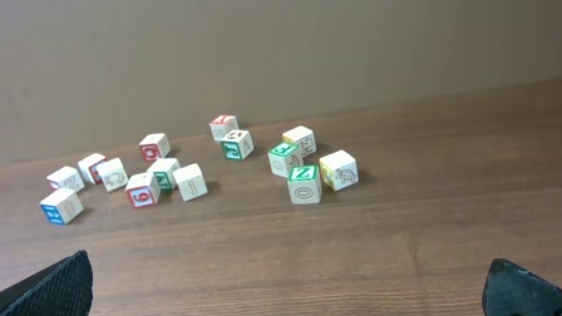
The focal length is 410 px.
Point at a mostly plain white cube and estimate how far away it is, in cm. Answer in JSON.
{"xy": [190, 179], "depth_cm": 47.7}
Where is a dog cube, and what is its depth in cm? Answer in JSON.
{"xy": [62, 207], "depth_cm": 48.3}
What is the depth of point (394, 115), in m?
0.58
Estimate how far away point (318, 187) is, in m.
0.43
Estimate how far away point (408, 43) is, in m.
0.58
